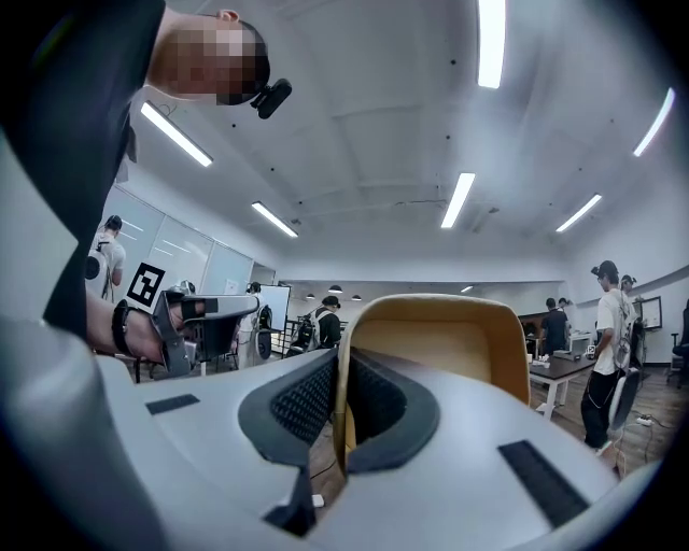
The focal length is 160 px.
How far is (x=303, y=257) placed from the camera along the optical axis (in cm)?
475.3

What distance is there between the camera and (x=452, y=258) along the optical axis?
3.529 meters

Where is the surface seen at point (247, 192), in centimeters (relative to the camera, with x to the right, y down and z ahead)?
(-225.5, -184.1, 322.9)

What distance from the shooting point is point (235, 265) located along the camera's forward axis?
345.3 centimetres

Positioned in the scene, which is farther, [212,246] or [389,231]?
[389,231]

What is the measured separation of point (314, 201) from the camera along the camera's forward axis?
370.3 cm

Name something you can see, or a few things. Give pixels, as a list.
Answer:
- tan food container (459, 345)

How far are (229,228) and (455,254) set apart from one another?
5.477m

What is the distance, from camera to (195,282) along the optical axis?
100.40 inches

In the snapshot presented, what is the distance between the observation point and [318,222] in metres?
4.523

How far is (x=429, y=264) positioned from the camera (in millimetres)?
3671

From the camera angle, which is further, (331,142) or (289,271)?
(289,271)

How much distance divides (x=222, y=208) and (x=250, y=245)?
1171 millimetres

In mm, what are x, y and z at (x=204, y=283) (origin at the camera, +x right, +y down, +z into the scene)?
(-2857, 241, 2713)

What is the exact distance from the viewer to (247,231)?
3813 millimetres

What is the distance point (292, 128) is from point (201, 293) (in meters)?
3.442

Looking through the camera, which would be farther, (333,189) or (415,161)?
(333,189)

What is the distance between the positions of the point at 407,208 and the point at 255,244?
3.979 metres
